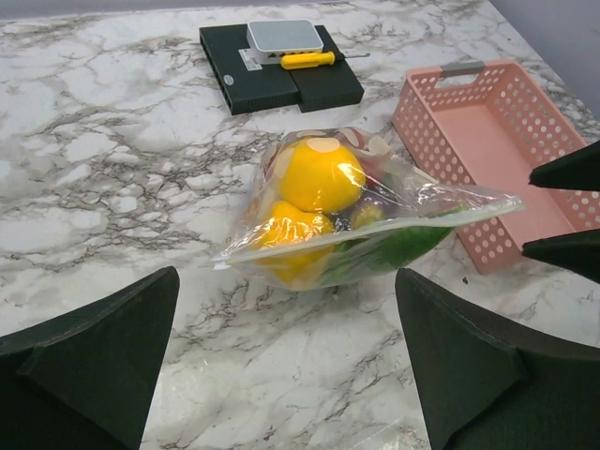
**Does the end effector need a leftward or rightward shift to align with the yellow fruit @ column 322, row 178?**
right

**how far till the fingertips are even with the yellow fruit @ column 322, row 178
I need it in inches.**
5.7

